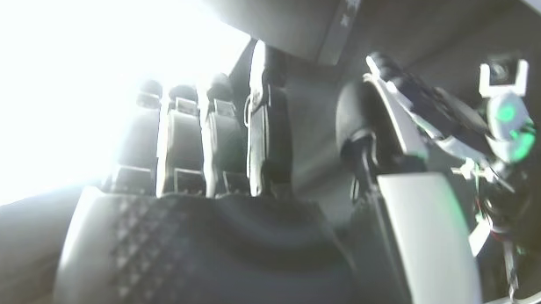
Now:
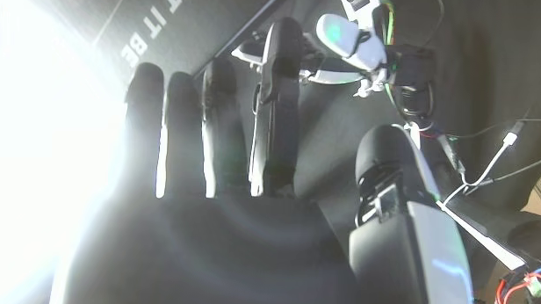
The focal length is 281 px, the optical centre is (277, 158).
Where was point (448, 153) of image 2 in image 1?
[507, 262]
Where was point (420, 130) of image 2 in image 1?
[492, 229]
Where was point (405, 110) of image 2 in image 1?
[488, 203]
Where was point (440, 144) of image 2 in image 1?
[503, 249]
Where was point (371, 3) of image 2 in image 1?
[502, 84]
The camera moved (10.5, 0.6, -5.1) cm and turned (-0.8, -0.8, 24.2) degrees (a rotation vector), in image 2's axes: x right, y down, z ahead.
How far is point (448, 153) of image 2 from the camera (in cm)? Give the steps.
Match in image 1: (507, 262)
Lens distortion: too large to triangulate
Estimated depth ≈ 44.1 cm
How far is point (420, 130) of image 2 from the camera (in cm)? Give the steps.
Match in image 1: (492, 229)
Lens distortion: too large to triangulate
Estimated depth ≈ 44.1 cm
